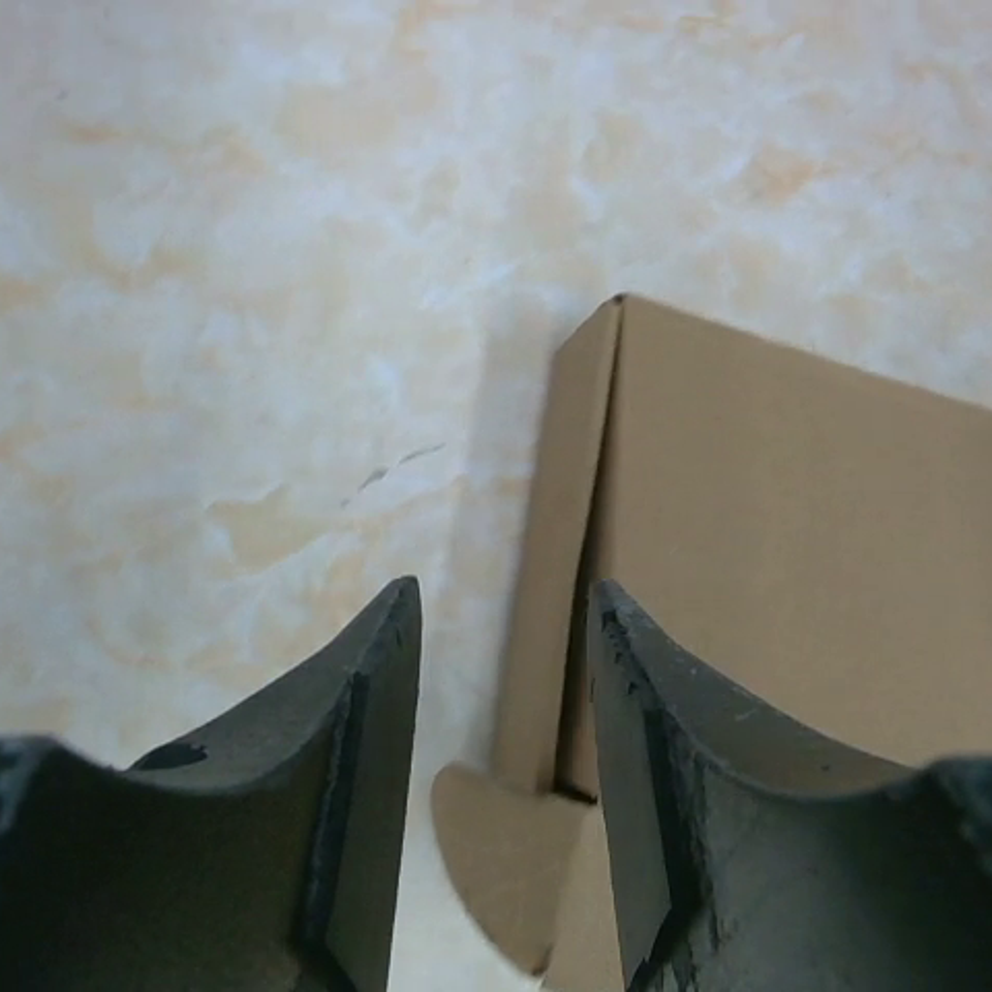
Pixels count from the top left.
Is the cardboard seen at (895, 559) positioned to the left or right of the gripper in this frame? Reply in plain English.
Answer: The answer is right.
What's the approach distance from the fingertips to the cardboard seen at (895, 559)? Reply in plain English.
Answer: Roughly 10.4 centimetres ahead of the tips.
